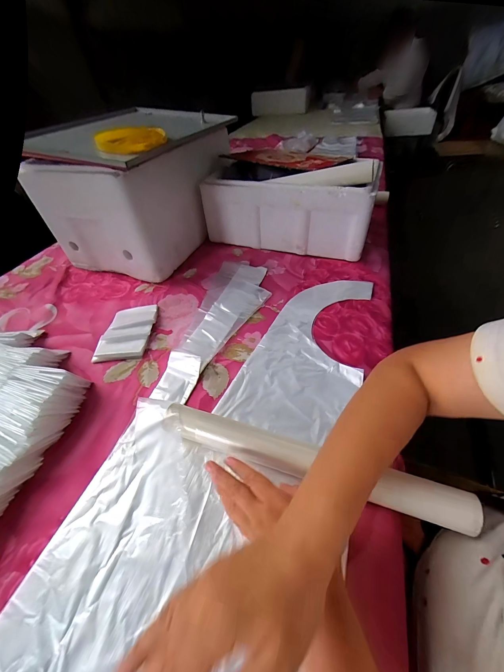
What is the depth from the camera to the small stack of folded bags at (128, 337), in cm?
51.9
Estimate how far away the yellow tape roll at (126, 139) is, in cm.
50.8
